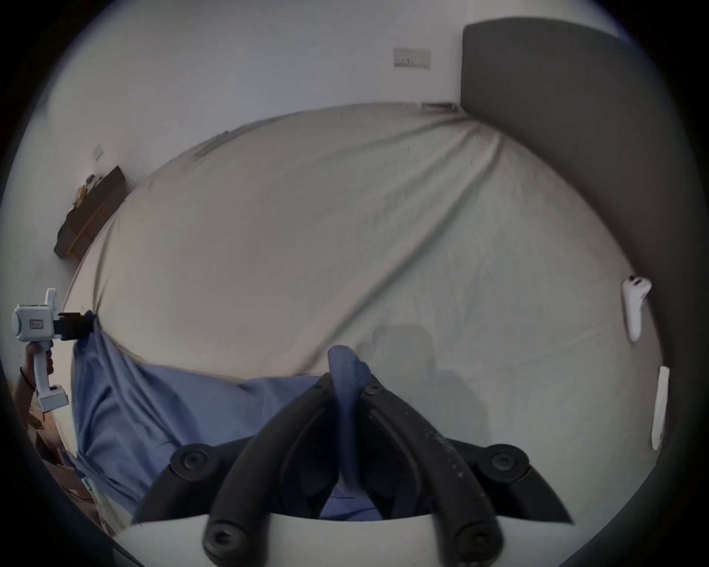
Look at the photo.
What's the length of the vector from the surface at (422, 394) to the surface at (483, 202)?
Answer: 28.8 cm
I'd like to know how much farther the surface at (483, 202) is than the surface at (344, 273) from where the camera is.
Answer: 5.7 cm
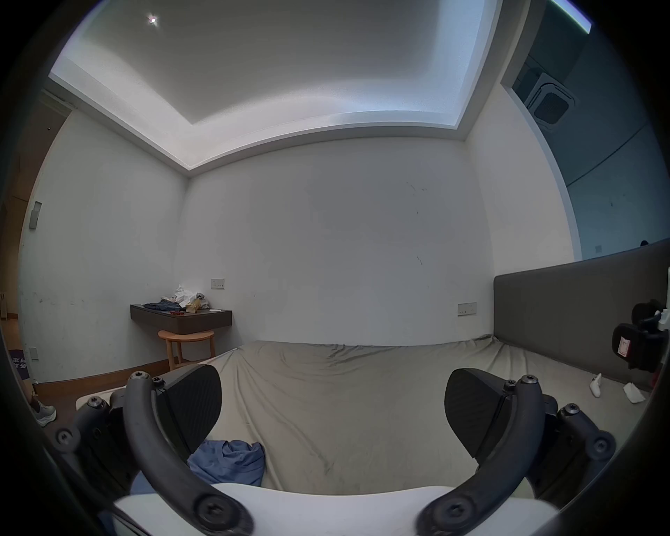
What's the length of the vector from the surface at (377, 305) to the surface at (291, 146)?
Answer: 172.1 cm
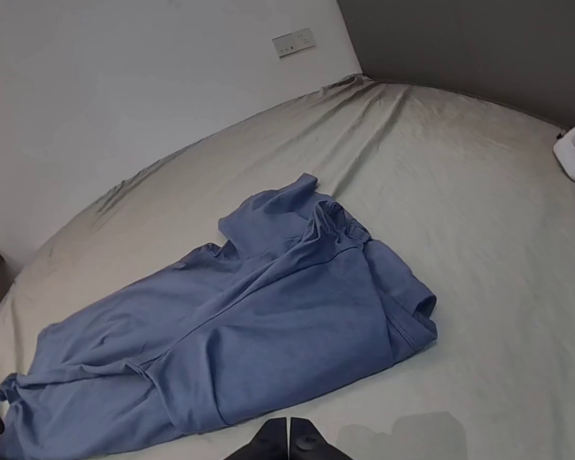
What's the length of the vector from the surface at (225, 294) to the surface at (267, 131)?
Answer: 72.5 cm
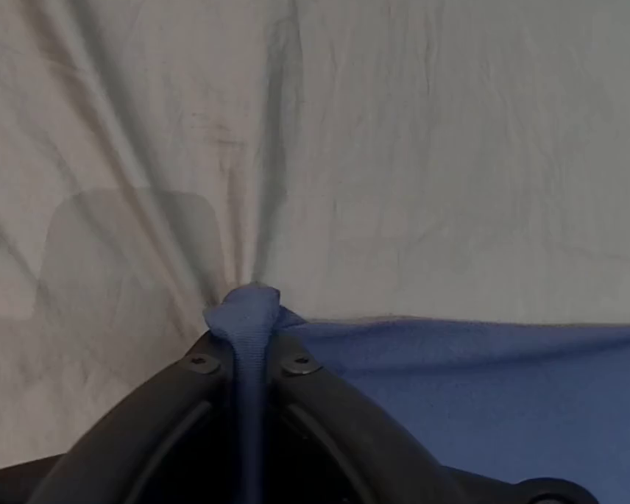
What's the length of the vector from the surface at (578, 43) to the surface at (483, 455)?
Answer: 26.1 cm
